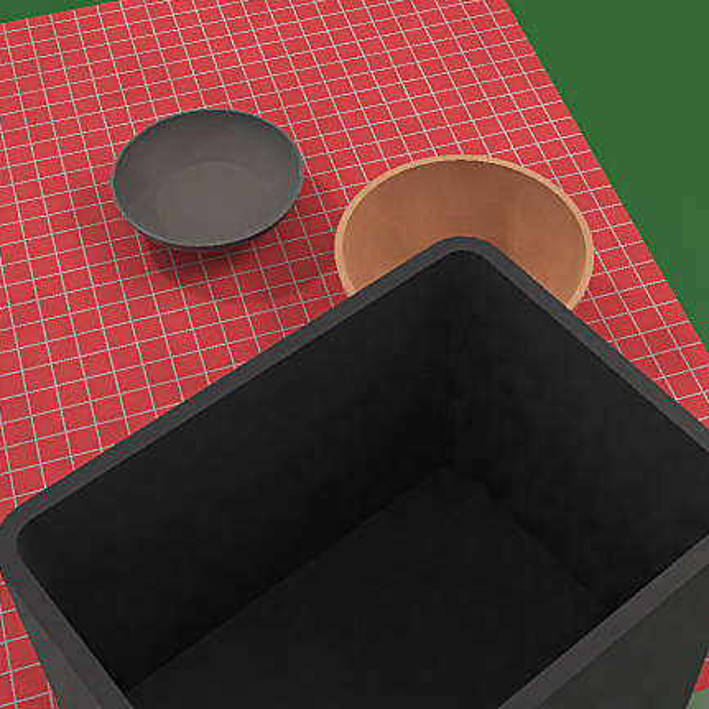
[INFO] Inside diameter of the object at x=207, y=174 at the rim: 9 cm
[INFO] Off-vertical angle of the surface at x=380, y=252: 28°
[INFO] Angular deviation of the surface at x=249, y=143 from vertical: 49°
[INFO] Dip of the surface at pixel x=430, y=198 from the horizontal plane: 68°
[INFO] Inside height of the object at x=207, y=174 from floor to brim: 2 cm
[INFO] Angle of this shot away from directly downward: 37°
